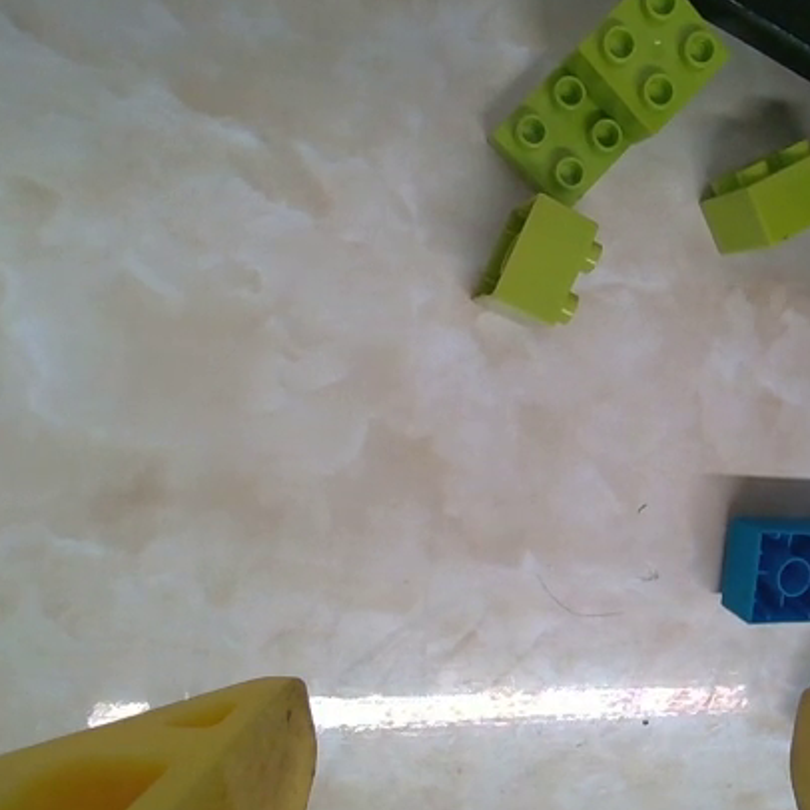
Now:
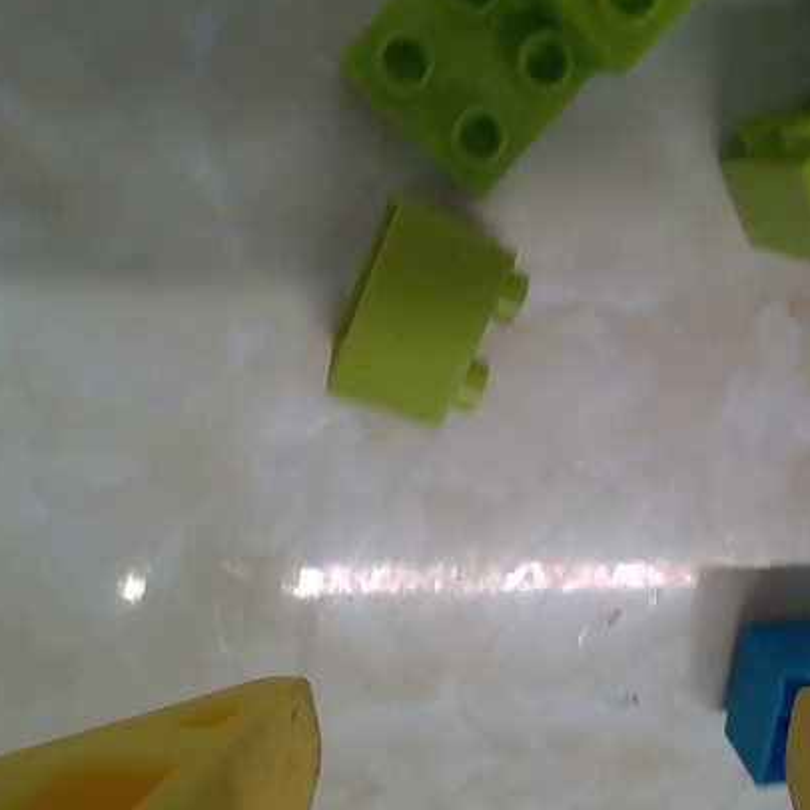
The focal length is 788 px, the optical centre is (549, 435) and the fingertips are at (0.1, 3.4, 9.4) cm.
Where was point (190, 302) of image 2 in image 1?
[390, 267]
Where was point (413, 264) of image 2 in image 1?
[544, 228]
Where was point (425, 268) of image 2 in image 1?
[549, 230]
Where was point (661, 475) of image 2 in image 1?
[671, 405]
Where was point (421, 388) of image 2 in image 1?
[544, 299]
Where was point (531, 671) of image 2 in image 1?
[586, 549]
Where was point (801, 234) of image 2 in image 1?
[750, 230]
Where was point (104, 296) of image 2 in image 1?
[342, 261]
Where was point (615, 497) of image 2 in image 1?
[642, 419]
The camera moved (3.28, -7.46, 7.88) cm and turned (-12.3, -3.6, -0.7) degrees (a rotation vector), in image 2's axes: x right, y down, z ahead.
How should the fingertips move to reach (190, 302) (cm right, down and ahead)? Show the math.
Same point in image 1: (390, 267)
Lens distortion: small
Corrected for the turn = (390, 267) rotated by (12.3, 3.6, 0.7) degrees = (435, 80)
Disparity in x = 435 − 190 = 245 px
Pixels from centre = 435 − 549 = -114 px
Depth = (focal length × move right − pixels from centre × move ahead) ÷ disparity = (788 × 3.28 − (-114) × 7.88) ÷ 245 = (2584.64 − (-898.32)) ÷ 245 = 3482.96 ÷ 245 = 14.2 cm
Right of the camera = (x − centre x) × depth ÷ focal length = (190 − 549) × 14.2 ÷ 788 = -6.5 cm
Down from the camera = (y − centre y) × depth ÷ focal length = (302 − 435) × 14.2 ÷ 788 = -2.4 cm
Offset = (right, down, depth) − fingertips = (-6.5, -2.4, 14.2) − (0.1, 3.4, 9.4) = (-6.6, -5.8, 4.8) cm
If I closed now, would that point be between the fingertips? no
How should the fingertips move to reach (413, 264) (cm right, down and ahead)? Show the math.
Same point in image 1: (544, 228)
Lens distortion: small
Corrected for the turn = (544, 228) rotated by (12.3, 3.6, 0.7) degrees = (599, 33)
Disparity in y = 33 − 264 = -231 px
Pixels from centre = 33 − 435 = -402 px
Depth = (focal length × move down − pixels from centre × move ahead) ÷ disparity = (788 × (-7.46) − (-402) × 7.88) ÷ (-231) = (-5878.48 − (-3167.76)) ÷ (-231) = -2710.72 ÷ (-231) = 11.7 cm
Right of the camera = (x − centre x) × depth ÷ focal length = (413 − 549) × 11.7 ÷ 788 = -2.0 cm
Down from the camera = (y − centre y) × depth ÷ focal length = (264 − 435) × 11.7 ÷ 788 = -2.5 cm
Offset = (right, down, depth) − fingertips = (-2.0, -2.5, 11.7) − (0.1, 3.4, 9.4) = (-2.1, -5.9, 2.3) cm
If I closed now, would that point be between the fingertips? no
